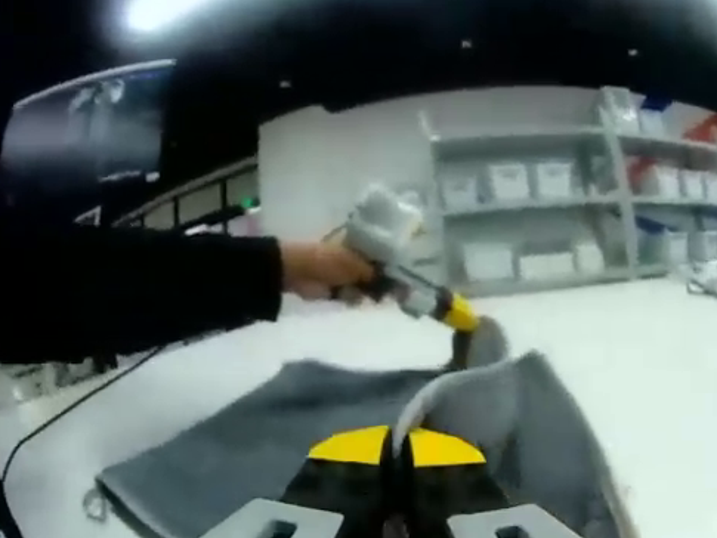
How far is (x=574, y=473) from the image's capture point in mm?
130

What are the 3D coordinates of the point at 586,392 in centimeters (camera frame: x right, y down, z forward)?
(23.9, 13.0, 25.0)

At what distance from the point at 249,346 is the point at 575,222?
9.821ft

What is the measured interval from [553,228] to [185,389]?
120.20 inches

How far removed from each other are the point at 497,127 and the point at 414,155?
96.7cm

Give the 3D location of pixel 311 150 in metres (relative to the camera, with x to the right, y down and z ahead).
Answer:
(-0.577, -1.410, 3.519)

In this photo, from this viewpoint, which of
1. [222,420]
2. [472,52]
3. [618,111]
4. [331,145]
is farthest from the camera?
[331,145]

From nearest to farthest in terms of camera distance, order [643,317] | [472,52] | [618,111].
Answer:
[643,317] → [618,111] → [472,52]

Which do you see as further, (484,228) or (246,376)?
(484,228)

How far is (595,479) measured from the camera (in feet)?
0.37

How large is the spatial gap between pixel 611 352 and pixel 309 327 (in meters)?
0.82

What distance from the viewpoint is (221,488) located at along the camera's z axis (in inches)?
7.12

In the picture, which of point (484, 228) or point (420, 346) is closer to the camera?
point (420, 346)

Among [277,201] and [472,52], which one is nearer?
[472,52]

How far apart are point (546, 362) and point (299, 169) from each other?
364.0 cm

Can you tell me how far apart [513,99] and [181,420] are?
3.73 metres

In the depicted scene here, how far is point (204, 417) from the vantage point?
1.093 ft

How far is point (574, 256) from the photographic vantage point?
232.6 cm

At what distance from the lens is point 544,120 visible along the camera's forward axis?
2.70 meters

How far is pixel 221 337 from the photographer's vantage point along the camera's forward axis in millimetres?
929

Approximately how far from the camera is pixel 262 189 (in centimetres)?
375.0

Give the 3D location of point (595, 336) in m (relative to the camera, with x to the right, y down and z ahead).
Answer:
(0.398, 0.110, 0.414)

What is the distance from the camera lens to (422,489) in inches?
2.74
